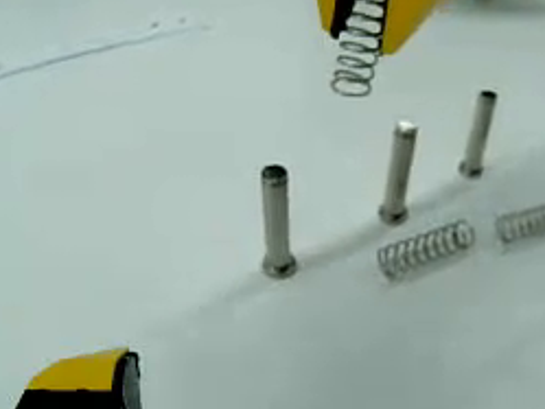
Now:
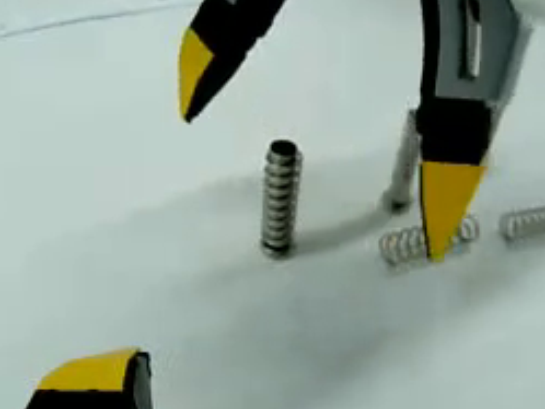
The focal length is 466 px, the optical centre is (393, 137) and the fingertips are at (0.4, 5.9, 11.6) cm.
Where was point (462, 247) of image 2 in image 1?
[459, 253]
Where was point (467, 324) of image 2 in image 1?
[470, 330]
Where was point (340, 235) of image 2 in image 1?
[339, 250]
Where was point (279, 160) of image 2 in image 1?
[272, 183]
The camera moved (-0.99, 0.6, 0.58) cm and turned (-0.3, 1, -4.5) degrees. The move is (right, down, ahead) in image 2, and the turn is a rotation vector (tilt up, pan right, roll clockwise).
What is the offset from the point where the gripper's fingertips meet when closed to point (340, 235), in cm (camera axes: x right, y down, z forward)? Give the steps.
Match in image 1: (339, 250)
Lens distortion: small
Corrected for the turn = (339, 250) rotated by (0.3, -1, 4.5) degrees = (322, 243)
Parallax in x = 322 − 340 = -18 px
Pixels from centre = 322 − 393 = -71 px
Depth = (focal length × move right − pixels from centre × move ahead) ÷ parallax = (466 × (-0.99) − (-71) × 0.58) ÷ (-18) = (-461.34 − (-41.18)) ÷ (-18) = -420.16 ÷ (-18) = 23.3 cm
Right of the camera = (x − centre x) × depth ÷ focal length = (340 − 393) × 23.3 ÷ 466 = -2.7 cm
Down from the camera = (y − centre y) × depth ÷ focal length = (235 − 137) × 23.3 ÷ 466 = 4.9 cm
From the fingertips = (right, down, depth) − fingertips = (-2.7, 4.9, 23.3) − (0.4, 5.9, 11.6) = (-3.1, -1.0, 11.7) cm
Between the fingers? no
